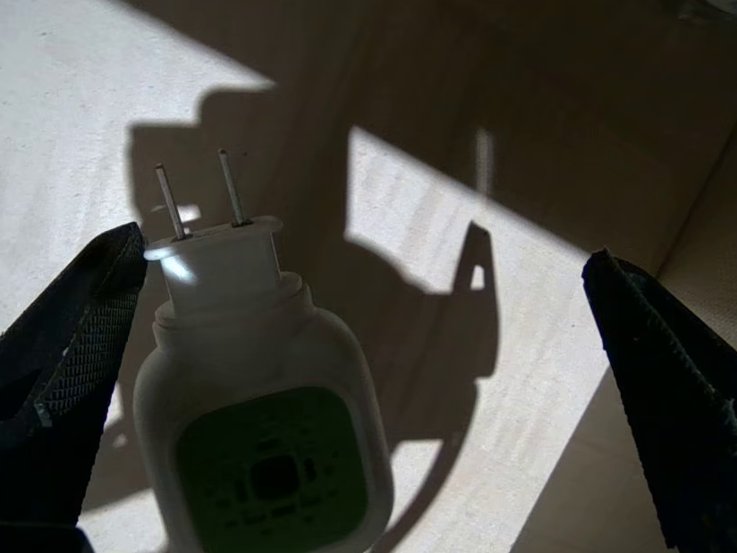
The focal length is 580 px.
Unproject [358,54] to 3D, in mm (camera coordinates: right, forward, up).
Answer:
(-4, 188, 72)

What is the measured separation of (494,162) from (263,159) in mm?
80

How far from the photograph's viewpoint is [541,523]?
0.22m

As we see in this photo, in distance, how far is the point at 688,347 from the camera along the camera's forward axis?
93mm

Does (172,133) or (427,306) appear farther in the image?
(427,306)

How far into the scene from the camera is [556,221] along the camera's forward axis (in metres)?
0.21

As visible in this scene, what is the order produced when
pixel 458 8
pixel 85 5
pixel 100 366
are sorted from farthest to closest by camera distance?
1. pixel 458 8
2. pixel 85 5
3. pixel 100 366

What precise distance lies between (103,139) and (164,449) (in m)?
0.11

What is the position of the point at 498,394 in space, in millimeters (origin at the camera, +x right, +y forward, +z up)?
(47, 216, -43)

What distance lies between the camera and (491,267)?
20.9cm

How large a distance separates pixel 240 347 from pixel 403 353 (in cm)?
10.5

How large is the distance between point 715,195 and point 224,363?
19.3 cm

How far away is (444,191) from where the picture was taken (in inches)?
7.95

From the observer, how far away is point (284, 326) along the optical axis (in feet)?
0.37

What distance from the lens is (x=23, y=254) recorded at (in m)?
0.17

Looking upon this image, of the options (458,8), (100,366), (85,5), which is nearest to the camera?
(100,366)

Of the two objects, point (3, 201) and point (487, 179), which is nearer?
point (3, 201)

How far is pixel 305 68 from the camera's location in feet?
0.61

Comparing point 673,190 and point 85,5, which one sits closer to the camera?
point 85,5

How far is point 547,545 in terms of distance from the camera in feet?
0.70

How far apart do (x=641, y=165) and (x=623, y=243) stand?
0.095 ft

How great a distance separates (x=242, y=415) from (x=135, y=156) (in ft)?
0.35

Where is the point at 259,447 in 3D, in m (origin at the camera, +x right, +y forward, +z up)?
(-0.022, 0.112, -0.034)
